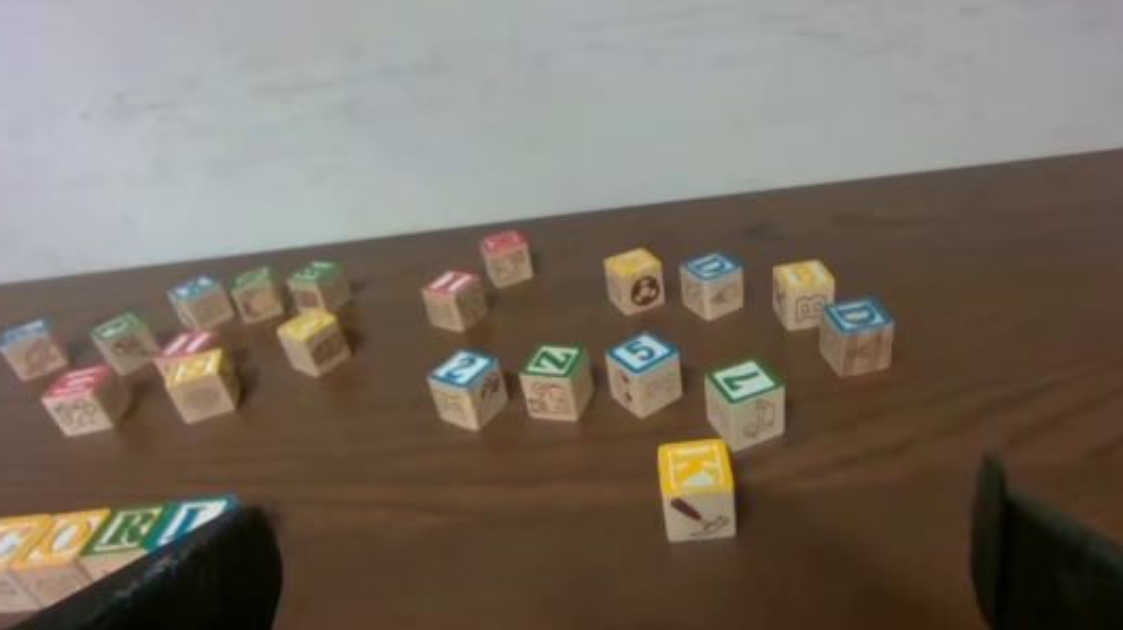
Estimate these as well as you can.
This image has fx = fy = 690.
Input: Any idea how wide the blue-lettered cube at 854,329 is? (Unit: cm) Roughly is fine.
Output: Width-wise, the blue-lettered cube at 854,329 comes in at 4cm.
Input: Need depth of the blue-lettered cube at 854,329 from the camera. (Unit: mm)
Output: From where the picture was taken, the blue-lettered cube at 854,329 is about 367mm away.
